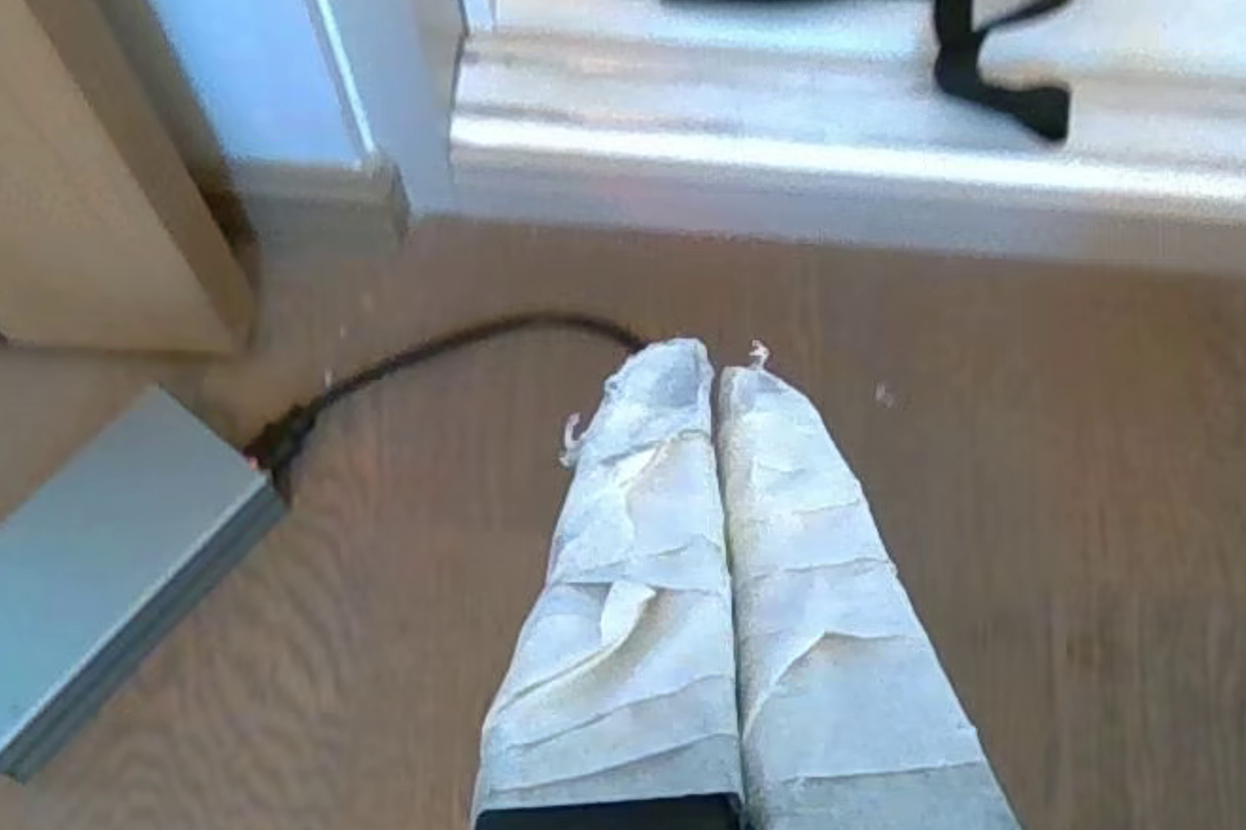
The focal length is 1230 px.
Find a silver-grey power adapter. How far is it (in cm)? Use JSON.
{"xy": [48, 611], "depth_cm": 69.3}
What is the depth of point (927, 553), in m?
0.75
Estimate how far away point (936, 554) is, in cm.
75.1
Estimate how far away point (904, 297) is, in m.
0.82
